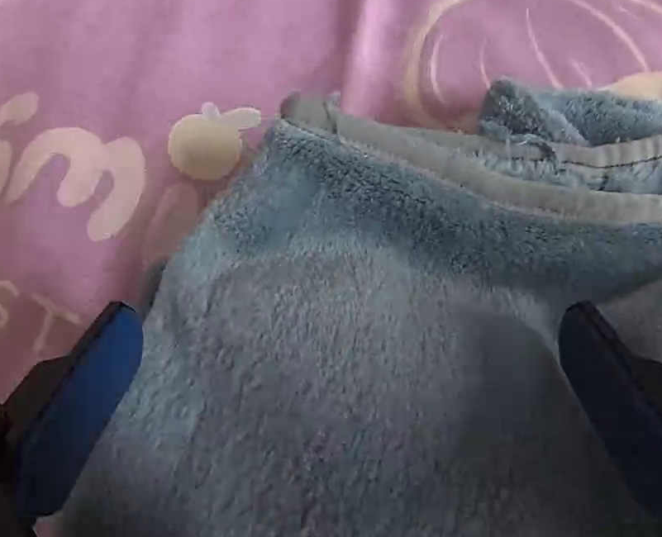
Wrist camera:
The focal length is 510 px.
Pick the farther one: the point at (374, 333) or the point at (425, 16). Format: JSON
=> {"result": "point at (425, 16)"}
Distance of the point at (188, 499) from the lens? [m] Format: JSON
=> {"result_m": 0.10}
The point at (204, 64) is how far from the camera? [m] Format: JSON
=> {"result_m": 0.22}
